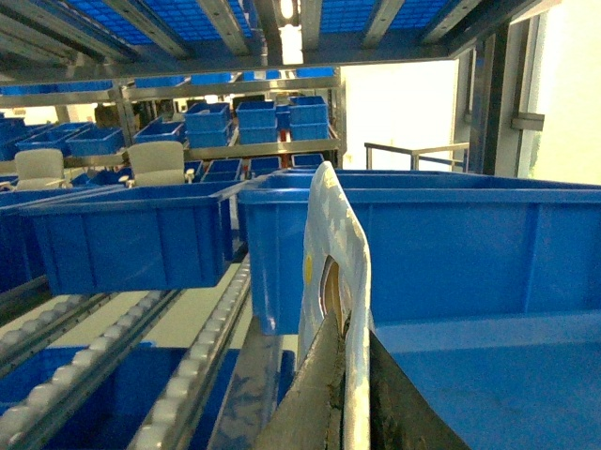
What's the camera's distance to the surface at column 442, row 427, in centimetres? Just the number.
6.4
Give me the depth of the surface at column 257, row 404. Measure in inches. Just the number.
13.4
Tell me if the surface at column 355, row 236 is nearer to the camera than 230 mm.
Yes
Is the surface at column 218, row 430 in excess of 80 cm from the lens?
No
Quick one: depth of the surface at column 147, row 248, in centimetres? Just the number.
68.1
